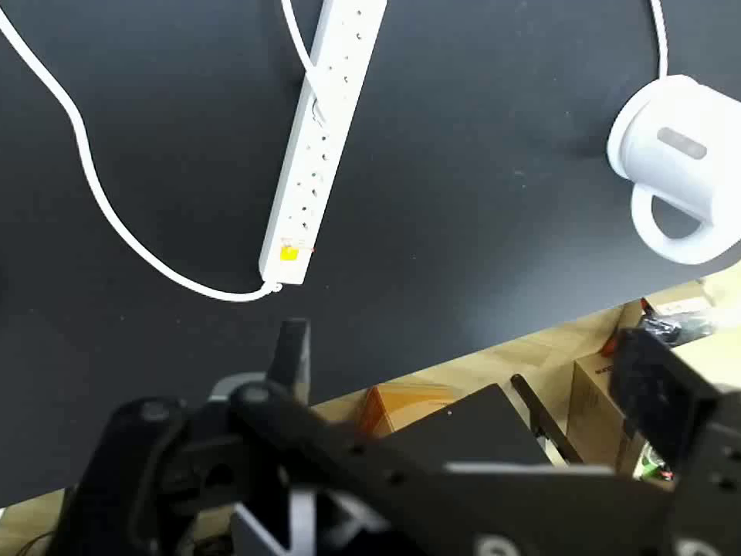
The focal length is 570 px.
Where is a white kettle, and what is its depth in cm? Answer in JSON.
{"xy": [701, 162], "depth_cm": 65.3}
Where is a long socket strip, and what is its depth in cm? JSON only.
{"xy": [309, 182], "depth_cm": 62.3}
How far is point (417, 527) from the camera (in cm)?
7.3
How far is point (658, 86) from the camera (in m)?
0.703
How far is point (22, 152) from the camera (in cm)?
54.8
